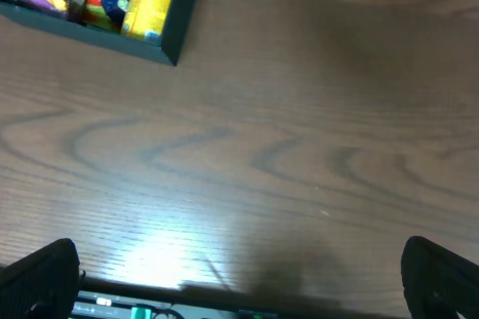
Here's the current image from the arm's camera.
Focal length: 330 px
I want to touch the box near (163, 52). How should I move, in my own frame? (in centimetres) Positive means right and up and forward.
[-7.7, 1.1, 28.7]

